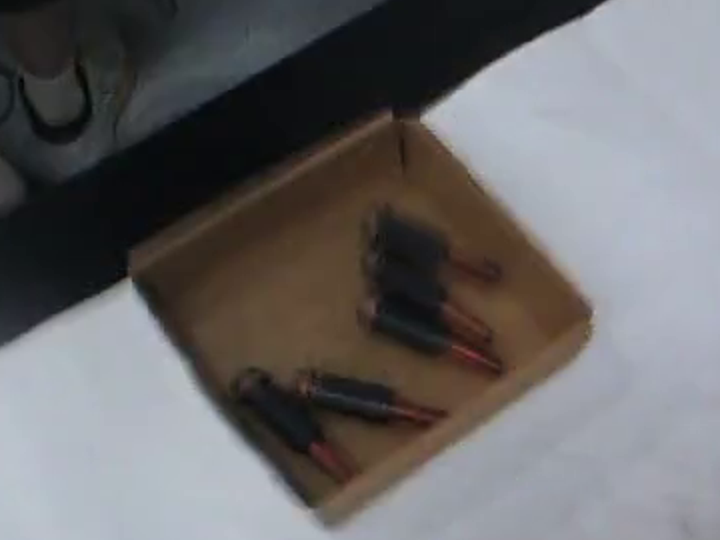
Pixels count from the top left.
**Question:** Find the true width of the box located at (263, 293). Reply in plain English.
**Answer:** From the image, the width of the box located at (263, 293) is estimated at 17 cm.

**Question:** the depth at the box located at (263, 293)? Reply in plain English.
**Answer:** The scene depth at the box located at (263, 293) is 49 cm.

